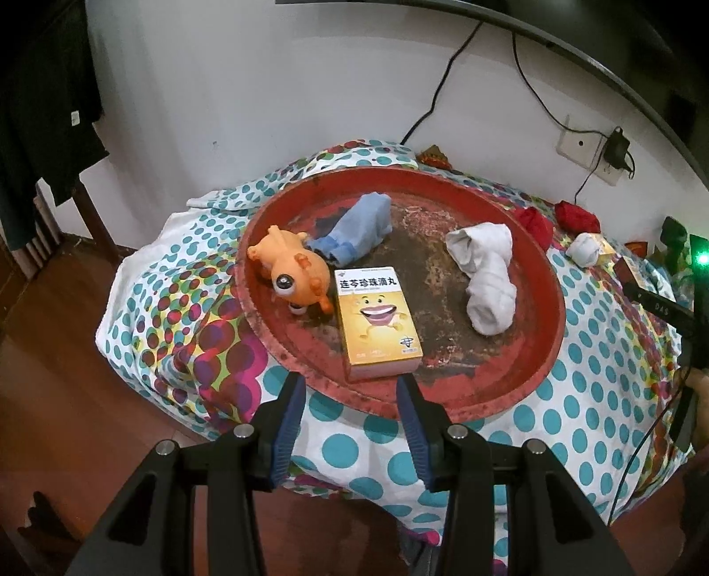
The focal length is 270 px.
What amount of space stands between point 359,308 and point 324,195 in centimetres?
19.1

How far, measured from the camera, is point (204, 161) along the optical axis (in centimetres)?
56.0

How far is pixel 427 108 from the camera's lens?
0.37 meters

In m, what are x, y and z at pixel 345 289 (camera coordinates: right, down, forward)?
(-0.003, -0.012, 0.206)

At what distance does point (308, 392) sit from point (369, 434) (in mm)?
52

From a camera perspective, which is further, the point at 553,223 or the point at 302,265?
the point at 553,223

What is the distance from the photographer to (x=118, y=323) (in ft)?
1.09

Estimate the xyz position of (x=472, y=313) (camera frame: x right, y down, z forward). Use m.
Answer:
(0.106, 0.007, 0.220)

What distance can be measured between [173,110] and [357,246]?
670 mm

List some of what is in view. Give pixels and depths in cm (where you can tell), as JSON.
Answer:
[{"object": "chair", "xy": [84, 208]}, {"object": "white sock", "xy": [488, 275], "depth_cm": 21.3}, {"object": "round red tray", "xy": [284, 355], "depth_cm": 16.2}, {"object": "blue sock", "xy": [359, 231], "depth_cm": 23.6}, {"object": "yellow box", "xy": [377, 324], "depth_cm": 18.9}, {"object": "orange toy", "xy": [297, 275], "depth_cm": 19.1}]

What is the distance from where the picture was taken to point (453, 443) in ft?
0.22

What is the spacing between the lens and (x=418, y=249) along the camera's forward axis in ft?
0.94

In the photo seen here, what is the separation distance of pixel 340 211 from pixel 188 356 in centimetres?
23.6

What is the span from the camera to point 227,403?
0.18 metres

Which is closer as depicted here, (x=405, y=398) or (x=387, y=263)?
(x=405, y=398)

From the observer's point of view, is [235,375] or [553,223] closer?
[235,375]

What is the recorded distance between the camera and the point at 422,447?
72 mm

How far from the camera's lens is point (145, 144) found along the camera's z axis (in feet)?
1.75
